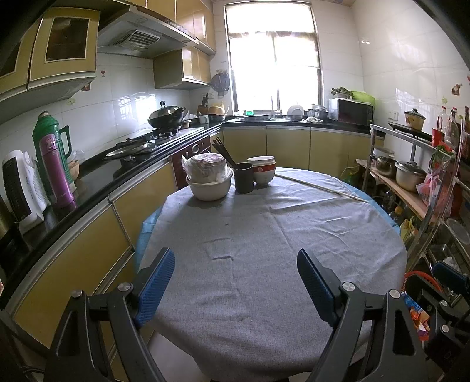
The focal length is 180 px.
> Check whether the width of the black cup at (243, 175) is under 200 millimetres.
yes
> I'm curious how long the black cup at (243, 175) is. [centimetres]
12.7
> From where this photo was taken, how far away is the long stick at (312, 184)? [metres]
0.735
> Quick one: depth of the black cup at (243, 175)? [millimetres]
688
